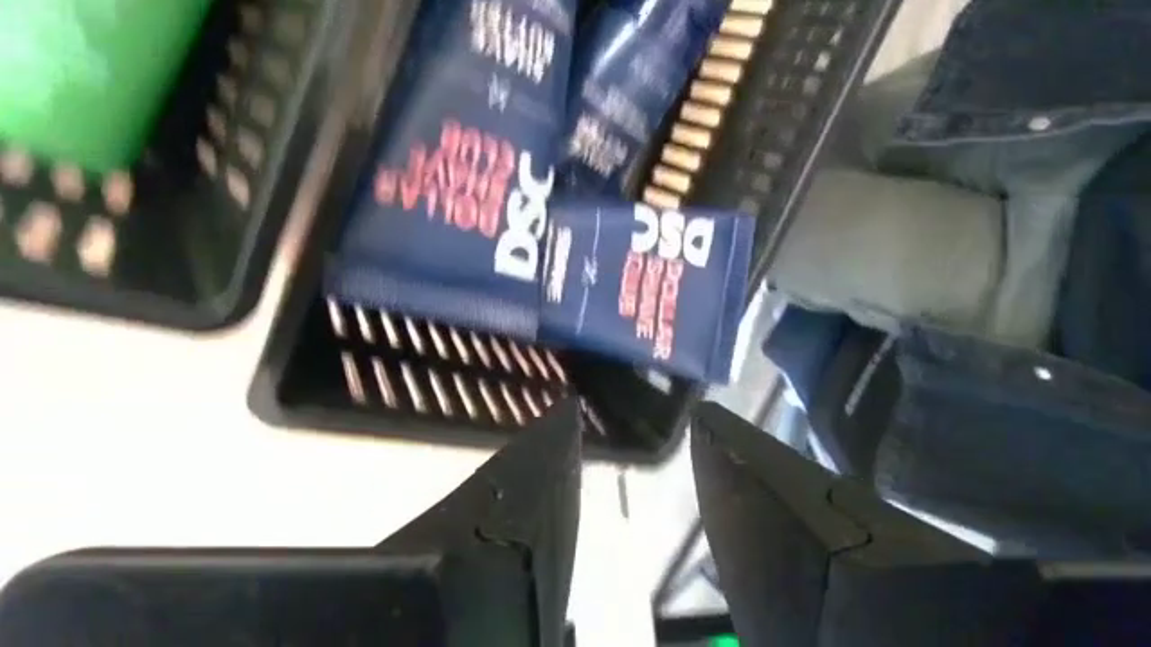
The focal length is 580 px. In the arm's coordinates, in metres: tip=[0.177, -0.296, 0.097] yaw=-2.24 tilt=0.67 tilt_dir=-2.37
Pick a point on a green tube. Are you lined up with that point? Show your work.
Green tube: pixel (94, 53)
Spot straight below the gripper: (479, 328)
Error right in the image ≈ -0.063 m
Error up in the image ≈ 0.065 m
Image right, in the arm's axes = (cos(yaw), sin(yaw)) = (cos(-2.24), sin(-2.24)) = (-0.620, -0.784)
Image up, in the arm's axes = (-sin(yaw), cos(yaw)) = (0.784, -0.620)
Move = error right × image right + error up × image up = -0.063 × (-0.620, -0.784) + 0.065 × (0.784, -0.620) = (0.090, 0.009) m
Target = tip + move = (0.177, -0.296) + (0.090, 0.009) = (0.267, -0.287) m
Length of the move = √(0.090² + 0.009²) = 0.090 m
Lined up (within 0.02 m)? 0.090 ≥ 0.02, so no
